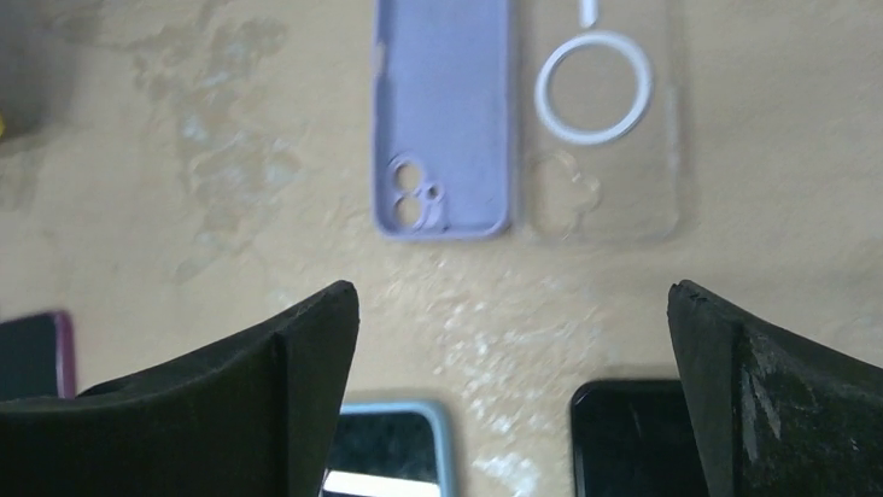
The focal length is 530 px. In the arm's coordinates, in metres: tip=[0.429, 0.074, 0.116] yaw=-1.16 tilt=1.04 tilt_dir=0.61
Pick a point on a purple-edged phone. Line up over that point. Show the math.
Purple-edged phone: pixel (34, 337)
Spot straight below the gripper: (587, 293)
Gap right in the image ≈ -0.373 m
Gap up in the image ≈ -0.028 m
Image right, in the arm's axes = (cos(yaw), sin(yaw)) = (cos(-1.16), sin(-1.16)) = (0.399, -0.917)
Image up, in the arm's axes = (-sin(yaw), cos(yaw)) = (0.917, 0.399)
Move = gap right · image right + gap up · image up = -0.373 · (0.399, -0.917) + (-0.028) · (0.917, 0.399) = (-0.175, 0.331) m
New position = tip + move = (0.429, 0.074) + (-0.175, 0.331) = (0.254, 0.405) m
Distance to move = √((-0.175)² + 0.331²) = 0.374 m
Lined up to begin with (within 0.02 m)? 0.374 ≥ 0.02, so no
